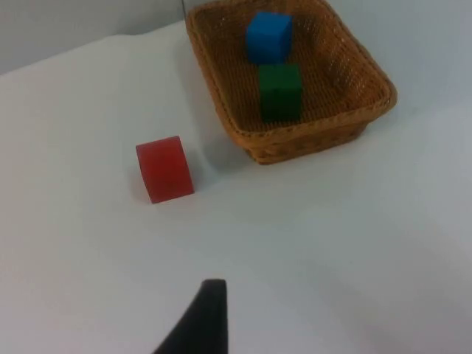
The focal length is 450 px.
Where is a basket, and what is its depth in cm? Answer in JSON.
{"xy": [310, 136], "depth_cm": 48.3}
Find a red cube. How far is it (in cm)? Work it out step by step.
Pixel: (164, 168)
Edge pixels: (157, 140), (172, 198)
Size in the image = √((172 − 157)² + (198 − 140)²) = 60 px
True size ≈ 6.6 cm
Depth = focal length × true size / size in the image = 450 × 6.6 / 60 = 49.5 cm
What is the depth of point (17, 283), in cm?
45.6
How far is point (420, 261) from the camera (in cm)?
44.2
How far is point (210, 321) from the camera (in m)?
0.090
